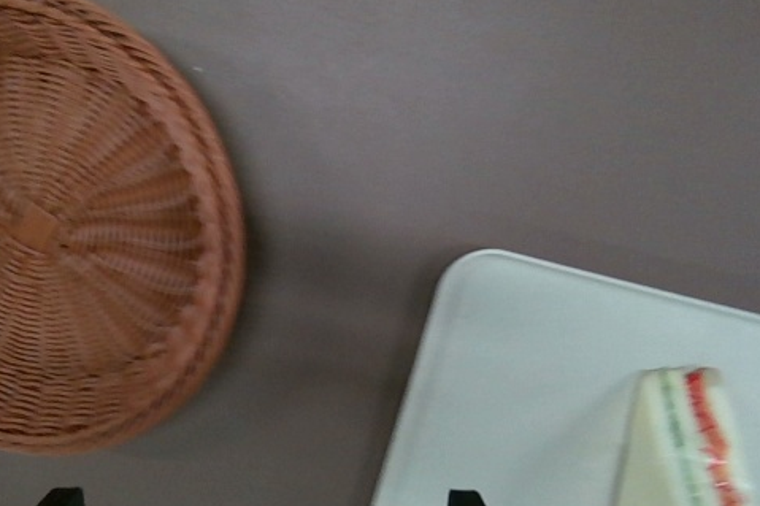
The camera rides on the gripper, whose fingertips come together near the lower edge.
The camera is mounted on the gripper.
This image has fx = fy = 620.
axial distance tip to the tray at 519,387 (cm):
25.7
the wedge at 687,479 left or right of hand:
right
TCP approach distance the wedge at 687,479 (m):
0.194
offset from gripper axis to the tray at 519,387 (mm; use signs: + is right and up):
+154, -52
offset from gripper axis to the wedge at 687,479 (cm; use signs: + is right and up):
+23.8, -9.0
